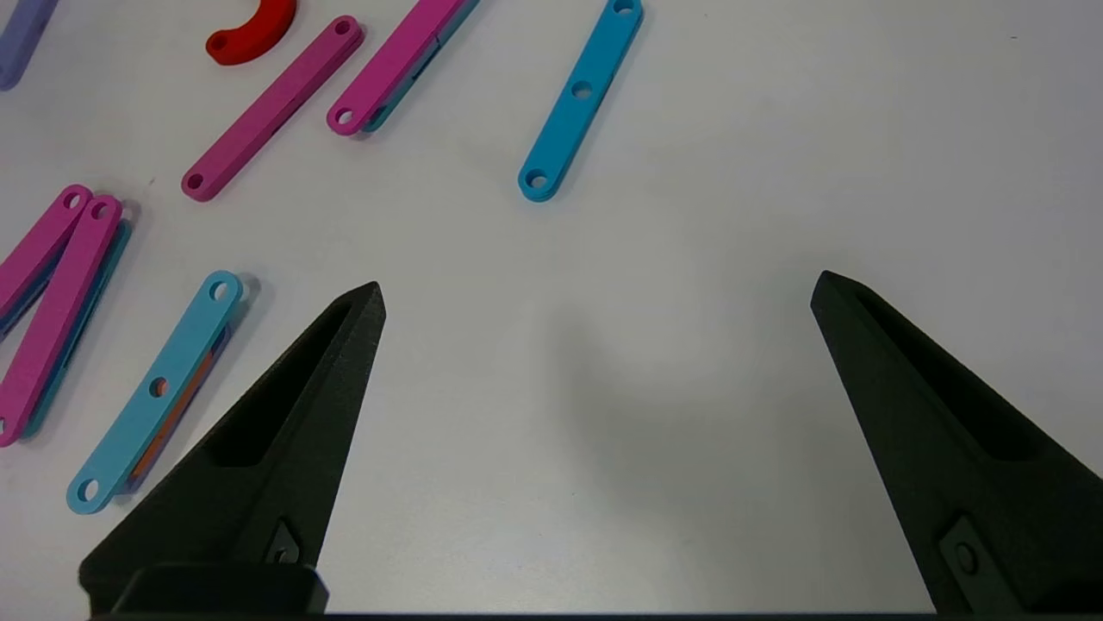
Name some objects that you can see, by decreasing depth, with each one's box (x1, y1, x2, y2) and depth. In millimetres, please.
red curved plastic piece: [206, 0, 297, 66], 309 mm
pink plastic bar: [182, 16, 364, 202], 295 mm
pink plastic bar: [0, 185, 92, 319], 281 mm
pink plastic bar: [327, 0, 468, 135], 276 mm
pink plastic bar: [0, 196, 122, 447], 264 mm

